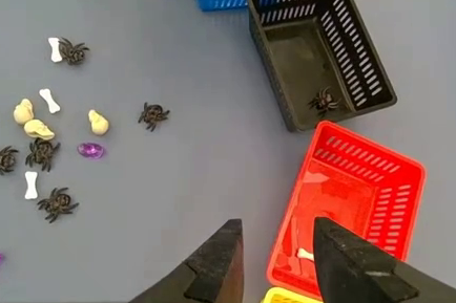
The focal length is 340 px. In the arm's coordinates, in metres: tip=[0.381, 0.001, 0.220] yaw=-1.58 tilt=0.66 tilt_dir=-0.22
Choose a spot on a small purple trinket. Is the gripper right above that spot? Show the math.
Small purple trinket: at (91, 150)
Where the gripper would land: (216, 265)
Gap right in the picture ≈ -0.121 m
Gap up in the picture ≈ 0.105 m
Picture right, in the arm's axes = (cos(yaw), sin(yaw)) = (cos(-1.58), sin(-1.58)) = (-0.009, -1.000)
Picture up, in the arm's axes = (-sin(yaw), cos(yaw)) = (1.000, -0.009)
Move = gap right * picture right + gap up * picture up = -0.121 * (-0.009, -1.000) + 0.105 * (1.000, -0.009) = (0.106, 0.120) m
Target = tip + move = (0.381, 0.001) + (0.106, 0.120) = (0.487, 0.121) m
Distance to move = sqrt(0.106^2 + 0.120^2) = 0.160 m
Lined up (within 0.02 m)? 0.160 >= 0.02, so no
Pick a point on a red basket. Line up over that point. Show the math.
Red basket: at (360, 181)
Where the gripper would land: (216, 265)
Gap right in the picture ≈ 0.154 m
Gap up in the picture ≈ 0.090 m
Picture right, in the arm's axes = (cos(yaw), sin(yaw)) = (cos(-1.58), sin(-1.58)) = (-0.009, -1.000)
Picture up, in the arm's axes = (-sin(yaw), cos(yaw)) = (1.000, -0.009)
Move = gap right * picture right + gap up * picture up = 0.154 * (-0.009, -1.000) + 0.090 * (1.000, -0.009) = (0.089, -0.155) m
Target = tip + move = (0.381, 0.001) + (0.089, -0.155) = (0.470, -0.154) m
Distance to move = sqrt(0.089^2 + (-0.155)^2) = 0.179 m
Lined up to begin with (within 0.02 m)? 0.179 >= 0.02, so no
